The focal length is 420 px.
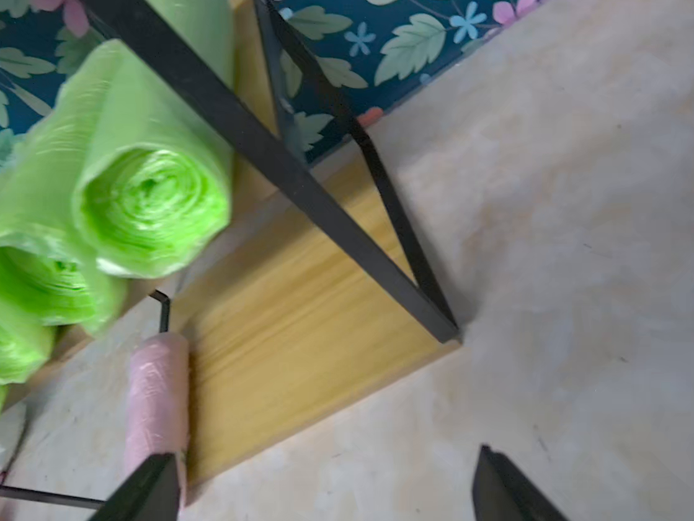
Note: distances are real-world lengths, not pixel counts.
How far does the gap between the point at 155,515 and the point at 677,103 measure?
1.057 ft

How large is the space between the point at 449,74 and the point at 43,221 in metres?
0.35

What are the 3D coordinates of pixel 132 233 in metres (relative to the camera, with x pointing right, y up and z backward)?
(-0.074, 0.009, -0.138)

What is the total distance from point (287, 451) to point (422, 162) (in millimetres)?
237

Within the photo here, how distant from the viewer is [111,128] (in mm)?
118

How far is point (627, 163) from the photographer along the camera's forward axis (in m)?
0.26

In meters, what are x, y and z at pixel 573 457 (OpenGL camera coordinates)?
(0.106, -0.087, -0.213)

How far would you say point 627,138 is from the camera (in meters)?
0.27

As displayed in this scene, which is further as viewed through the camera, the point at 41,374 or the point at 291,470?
the point at 291,470

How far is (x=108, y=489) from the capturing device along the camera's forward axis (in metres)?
0.40

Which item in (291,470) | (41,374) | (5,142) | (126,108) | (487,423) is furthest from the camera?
(5,142)

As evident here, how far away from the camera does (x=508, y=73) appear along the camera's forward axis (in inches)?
13.61

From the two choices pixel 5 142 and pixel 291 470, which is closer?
pixel 291 470

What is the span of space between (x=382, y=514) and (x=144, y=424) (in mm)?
190

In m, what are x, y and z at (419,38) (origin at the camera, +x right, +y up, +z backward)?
(0.069, 0.202, -0.403)

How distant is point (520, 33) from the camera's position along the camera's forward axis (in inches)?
14.07

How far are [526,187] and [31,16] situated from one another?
1.406 ft

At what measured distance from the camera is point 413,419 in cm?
26.3

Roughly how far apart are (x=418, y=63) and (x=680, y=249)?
0.28 metres

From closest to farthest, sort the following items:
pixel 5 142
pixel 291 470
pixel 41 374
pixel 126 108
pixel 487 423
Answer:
1. pixel 126 108
2. pixel 41 374
3. pixel 487 423
4. pixel 291 470
5. pixel 5 142

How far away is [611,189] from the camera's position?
0.848ft

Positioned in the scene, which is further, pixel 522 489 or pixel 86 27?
pixel 86 27

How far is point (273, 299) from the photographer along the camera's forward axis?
36.7 centimetres
